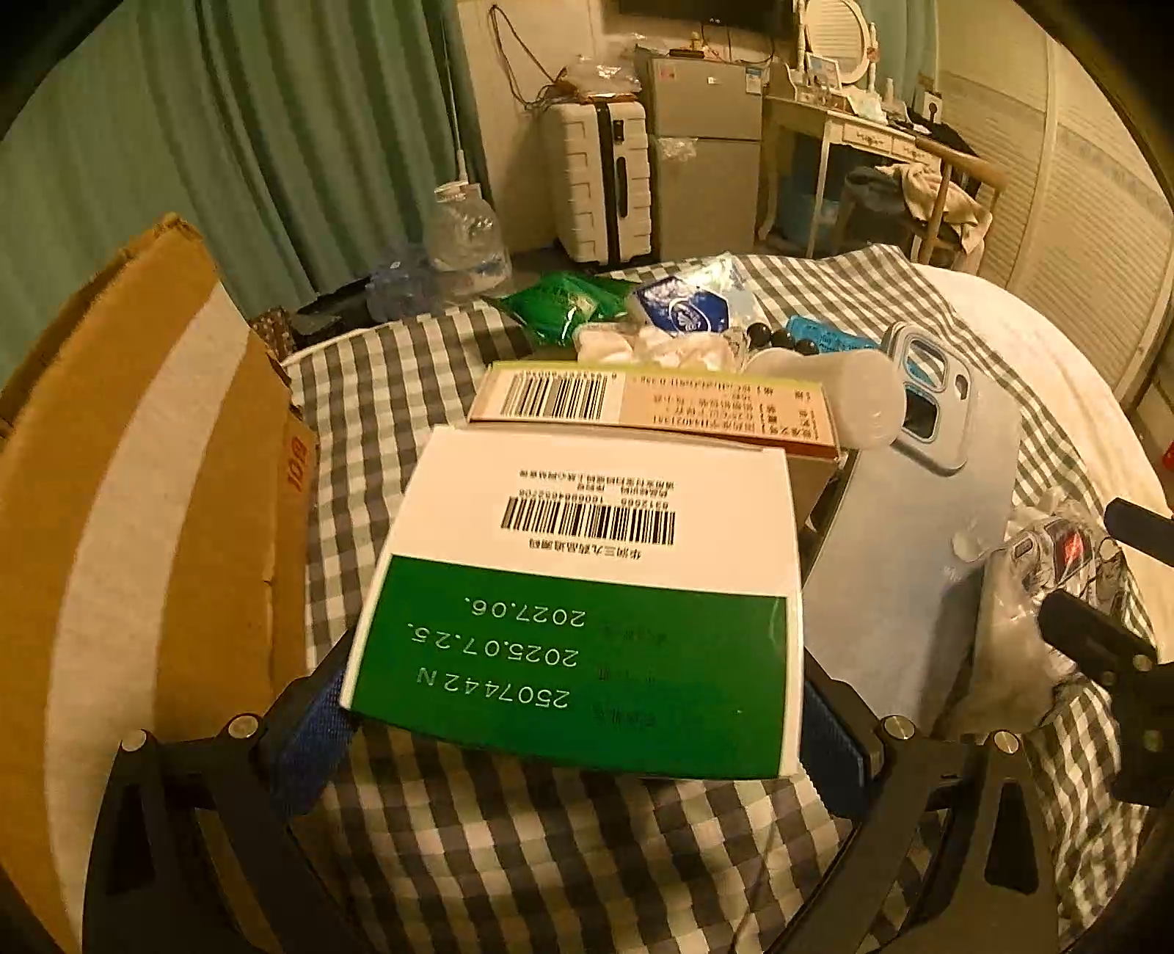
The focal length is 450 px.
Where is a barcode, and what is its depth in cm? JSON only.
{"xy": [560, 396], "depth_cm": 12.2}
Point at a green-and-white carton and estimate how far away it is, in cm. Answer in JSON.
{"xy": [580, 588], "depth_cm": 8.4}
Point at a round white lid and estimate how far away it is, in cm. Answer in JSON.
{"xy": [844, 396], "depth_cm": 11.0}
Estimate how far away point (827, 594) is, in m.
0.12
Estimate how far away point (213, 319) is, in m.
0.12
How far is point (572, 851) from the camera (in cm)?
11.5
